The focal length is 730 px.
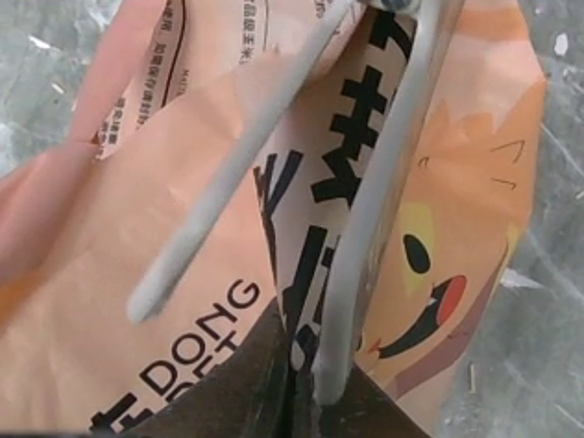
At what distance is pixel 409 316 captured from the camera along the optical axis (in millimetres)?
182

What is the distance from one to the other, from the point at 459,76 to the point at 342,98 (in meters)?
0.07

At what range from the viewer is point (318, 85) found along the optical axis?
0.399 feet

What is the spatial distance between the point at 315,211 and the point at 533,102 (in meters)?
0.09

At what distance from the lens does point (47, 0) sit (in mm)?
282

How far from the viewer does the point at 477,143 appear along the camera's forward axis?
186mm

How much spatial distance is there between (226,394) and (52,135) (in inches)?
8.17

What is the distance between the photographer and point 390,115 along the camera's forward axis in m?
0.11

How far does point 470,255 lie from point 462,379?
8.9 centimetres

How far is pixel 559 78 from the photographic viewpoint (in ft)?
0.86

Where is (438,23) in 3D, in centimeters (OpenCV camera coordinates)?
(2.3, -3.1, 11.4)

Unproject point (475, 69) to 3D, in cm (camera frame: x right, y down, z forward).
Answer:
(4.7, -3.9, 18.4)

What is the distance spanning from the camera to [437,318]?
187 mm

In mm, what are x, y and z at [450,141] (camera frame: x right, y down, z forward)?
(41, -20, 185)

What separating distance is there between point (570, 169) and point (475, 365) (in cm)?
8.0

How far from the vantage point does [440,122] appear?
0.604 feet

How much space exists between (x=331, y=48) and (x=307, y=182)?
2.2 centimetres

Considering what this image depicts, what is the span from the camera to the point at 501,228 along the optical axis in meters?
0.19
